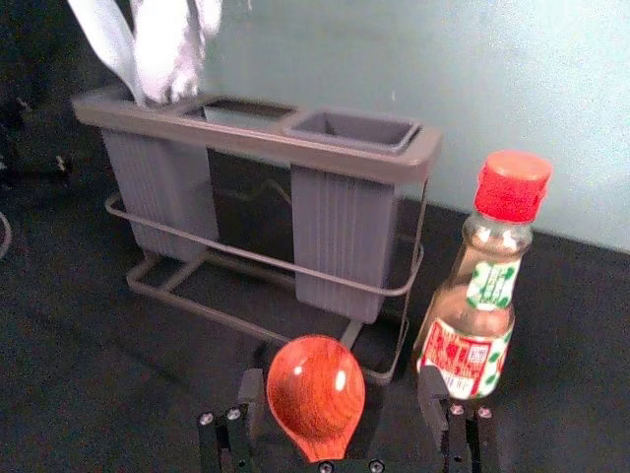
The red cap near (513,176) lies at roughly 17.3 cm from the camera.
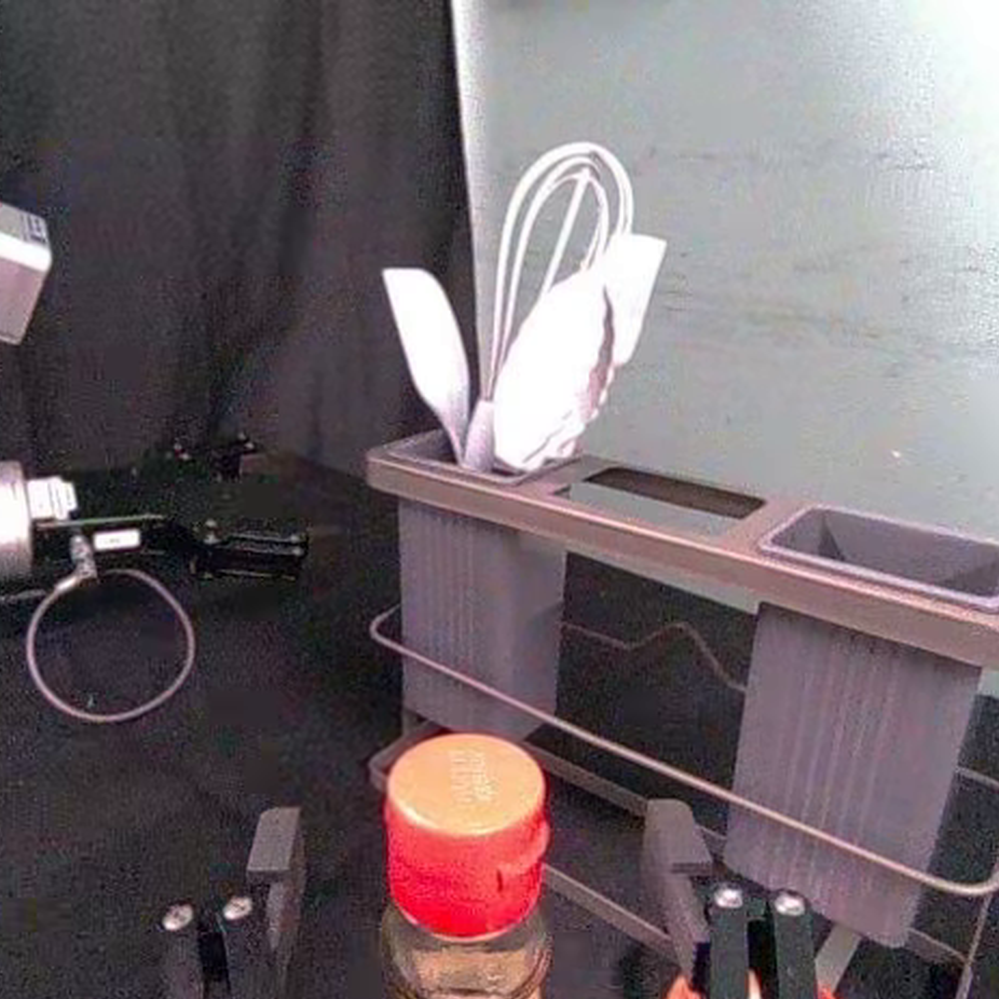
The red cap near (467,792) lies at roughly 15.5 cm from the camera.
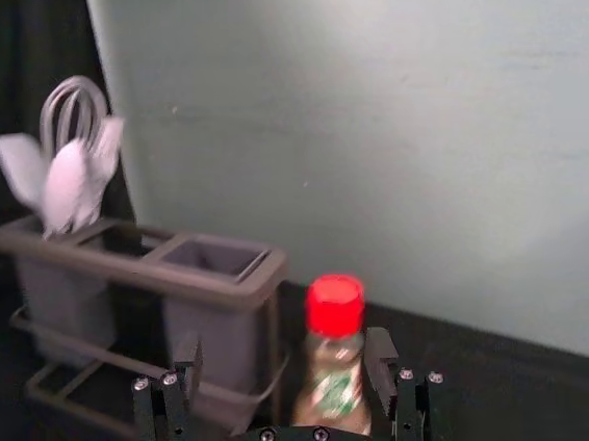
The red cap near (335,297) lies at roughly 23.0 cm from the camera.
